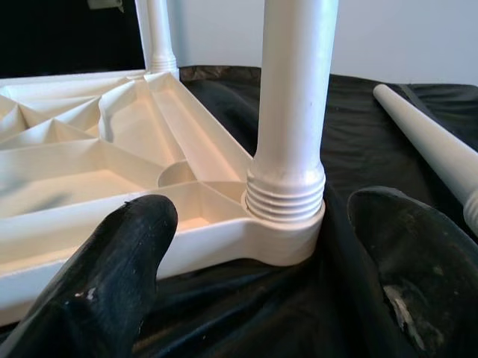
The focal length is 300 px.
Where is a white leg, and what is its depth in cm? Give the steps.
Location: (286, 177)
Opposite edges: (260, 106), (323, 112)
Apparent size = √((323 - 260)² + (112 - 106)²) = 63 px
True size ≈ 3.4 cm
Distance from the camera = focal length · true size / apparent size = 300 · 3.4 / 63 = 16.2 cm
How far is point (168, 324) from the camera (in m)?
0.148
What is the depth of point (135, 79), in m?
0.547
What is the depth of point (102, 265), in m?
0.060
